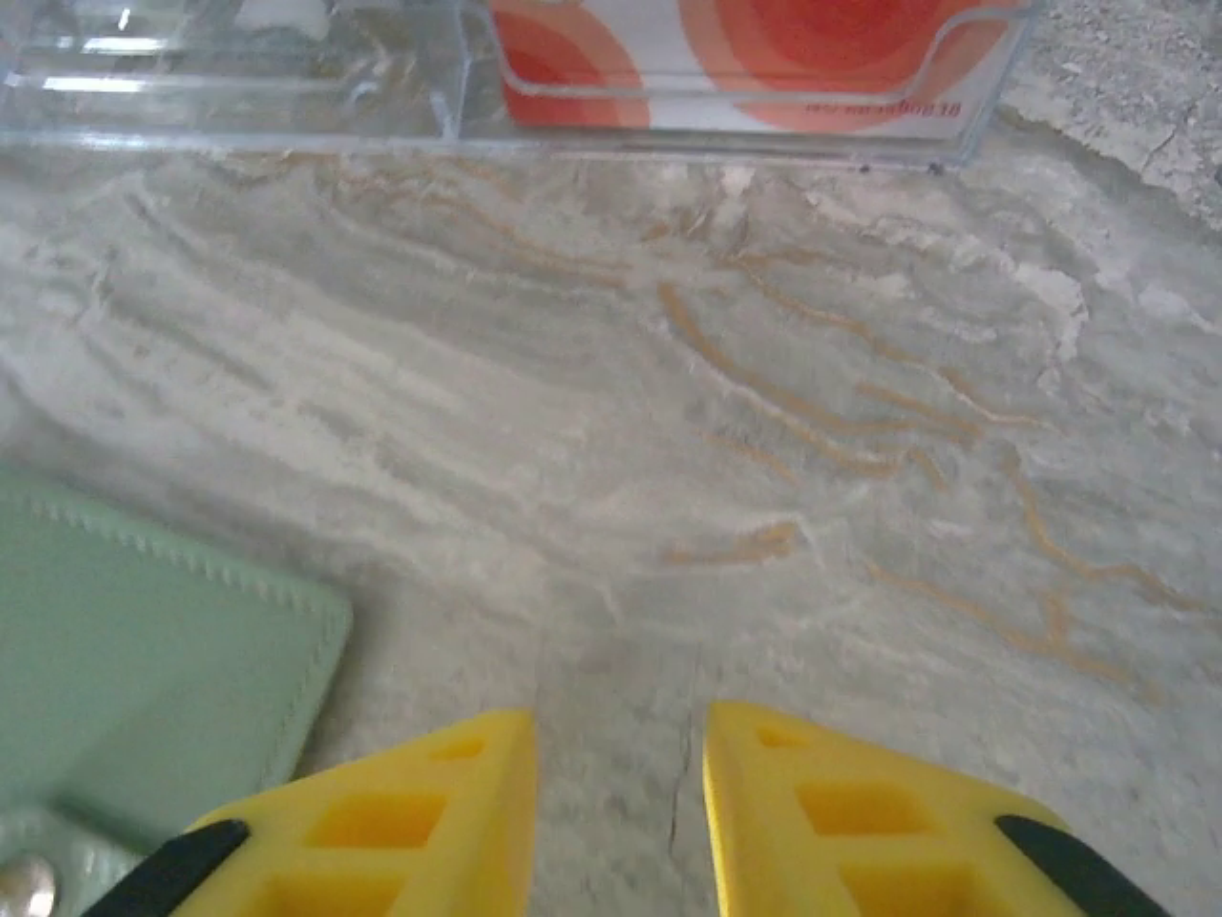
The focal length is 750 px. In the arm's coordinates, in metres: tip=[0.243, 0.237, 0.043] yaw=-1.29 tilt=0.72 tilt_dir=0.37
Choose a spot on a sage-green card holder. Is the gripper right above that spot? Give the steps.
Sage-green card holder: pixel (167, 663)
Going straight down, the gripper lands at: (636, 725)
Gap right in the image: about -0.078 m
Gap up in the image: about 0.011 m
Image right, in the arm's axes = (cos(yaw), sin(yaw)) = (cos(-1.29), sin(-1.29)) = (0.277, -0.961)
Image up, in the arm's axes = (-sin(yaw), cos(yaw)) = (0.961, 0.277)
Move = gap right * image right + gap up * image up = -0.078 * (0.277, -0.961) + 0.011 * (0.961, 0.277) = (-0.011, 0.078) m
Goal = tip + move = (0.243, 0.237) + (-0.011, 0.078) = (0.232, 0.315) m
Length of the move = sqrt((-0.011)^2 + 0.078^2) = 0.079 m
Lined up (within 0.02 m)? 0.079 >= 0.02, so no
